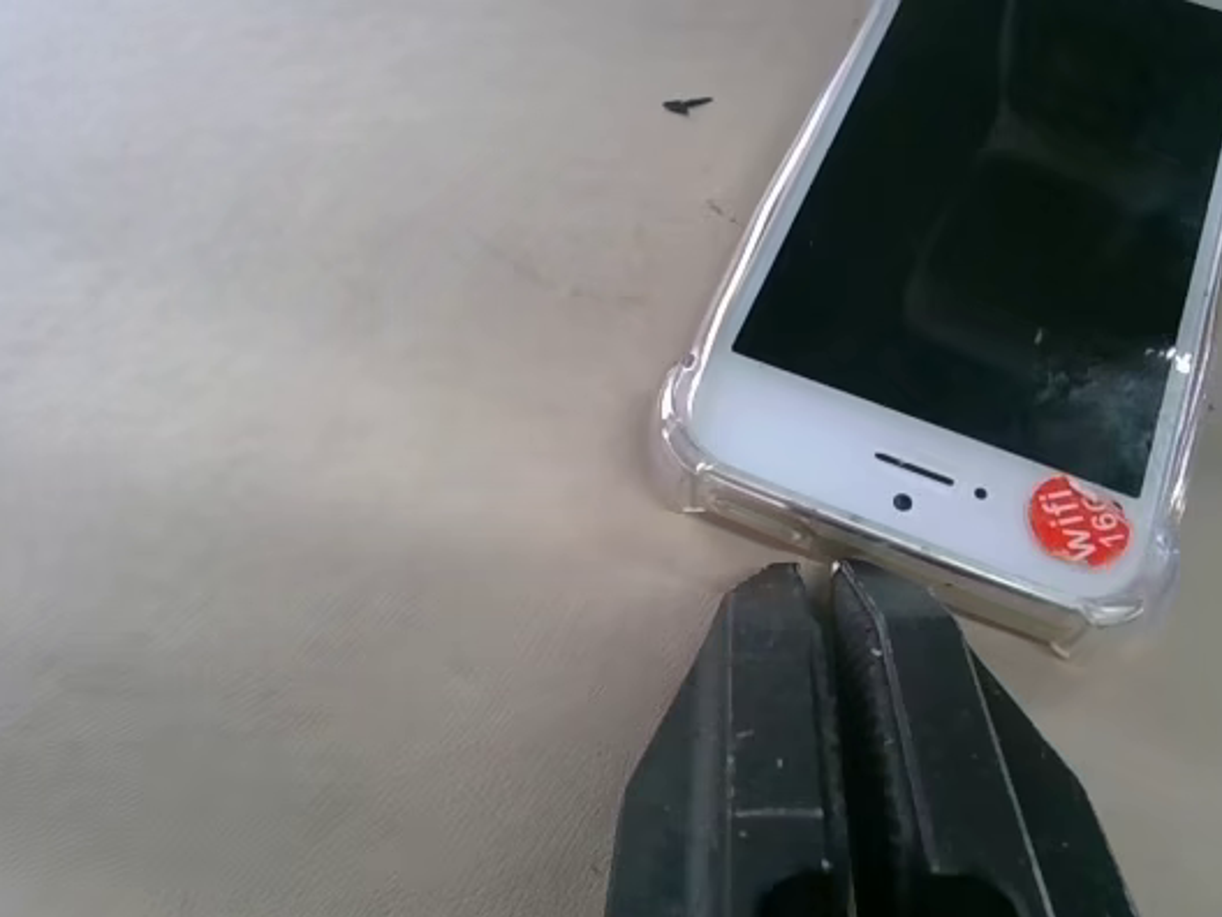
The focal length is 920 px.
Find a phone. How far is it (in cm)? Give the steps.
Position in the image: (938, 380)
Endpoints: (739, 250), (1211, 333)
Apparent size = √((1211 − 739)² + (333 − 250)²) = 479 px
Actual size ≈ 6.0 cm
Distance from the camera = focal length × actual size / apparent size = 920 × 6.0 / 479 = 11.5 cm
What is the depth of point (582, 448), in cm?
10.7
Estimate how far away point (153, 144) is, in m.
0.123
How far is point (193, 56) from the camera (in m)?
0.132
